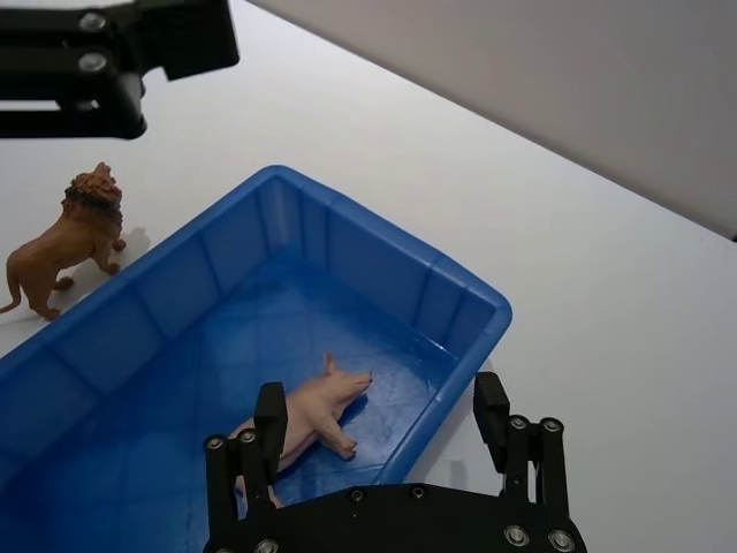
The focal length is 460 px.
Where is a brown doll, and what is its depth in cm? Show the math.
Location: (69, 236)
Edges: (29, 305), (121, 193)
Apparent size = √((121 − 29)² + (305 − 193)²) = 145 px
Physical size ≈ 9.0 cm
Depth = focal length × physical size / apparent size = 460 × 9.0 / 145 = 28.6 cm
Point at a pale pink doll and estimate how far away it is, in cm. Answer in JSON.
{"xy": [308, 416], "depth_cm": 24.1}
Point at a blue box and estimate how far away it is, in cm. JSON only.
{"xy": [380, 230], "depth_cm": 26.8}
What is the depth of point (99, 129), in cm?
8.8
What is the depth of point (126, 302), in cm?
24.2
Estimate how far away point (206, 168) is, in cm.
39.5
